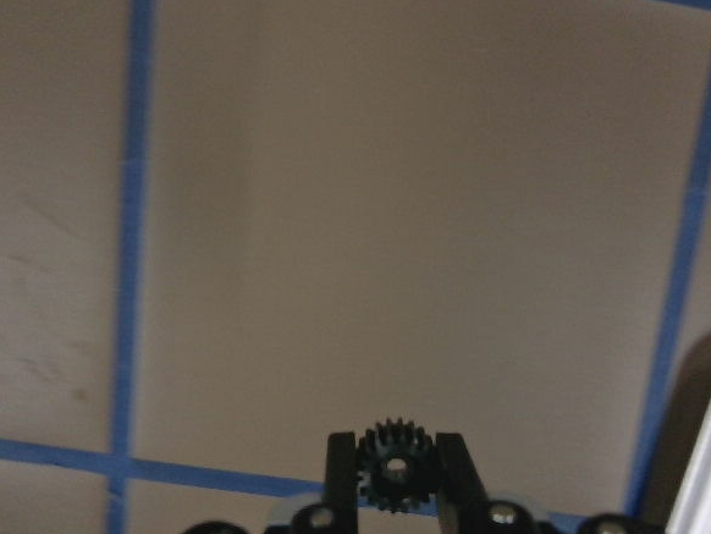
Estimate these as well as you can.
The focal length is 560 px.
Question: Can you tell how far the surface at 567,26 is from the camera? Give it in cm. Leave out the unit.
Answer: 23.2

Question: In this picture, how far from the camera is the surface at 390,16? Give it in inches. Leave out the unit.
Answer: 9.0

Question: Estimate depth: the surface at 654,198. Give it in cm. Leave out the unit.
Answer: 24.6

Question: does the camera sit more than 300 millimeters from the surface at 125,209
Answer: no

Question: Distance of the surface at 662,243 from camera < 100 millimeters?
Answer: no

